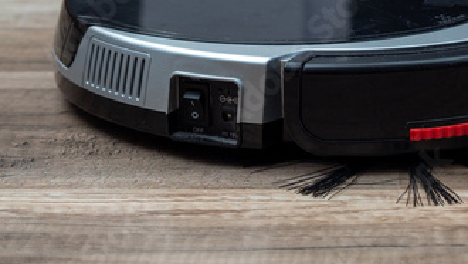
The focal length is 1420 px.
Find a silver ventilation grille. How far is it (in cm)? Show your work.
Position in the image: (117, 73)
Endpoints: (88, 54), (143, 88)
Size in pixels = √((143 - 88)² + (88 - 54)²) = 65 px
True size ≈ 3.5 cm
Distance from the camera = focal length · true size / size in pixels = 1420 · 3.5 / 65 = 76.5 cm
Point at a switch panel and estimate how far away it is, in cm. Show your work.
Position in the image: (206, 110)
Endpoints: (173, 83), (238, 138)
Size in pixels = √((238 - 173)² + (138 - 83)²) = 85 px
True size ≈ 4.4 cm
Distance from the camera = focal length · true size / size in pixels = 1420 · 4.4 / 85 = 73.5 cm
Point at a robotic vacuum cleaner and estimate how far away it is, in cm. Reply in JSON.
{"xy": [339, 44], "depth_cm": 73.1}
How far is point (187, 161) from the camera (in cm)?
74.8
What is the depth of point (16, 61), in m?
0.915
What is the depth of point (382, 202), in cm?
70.1
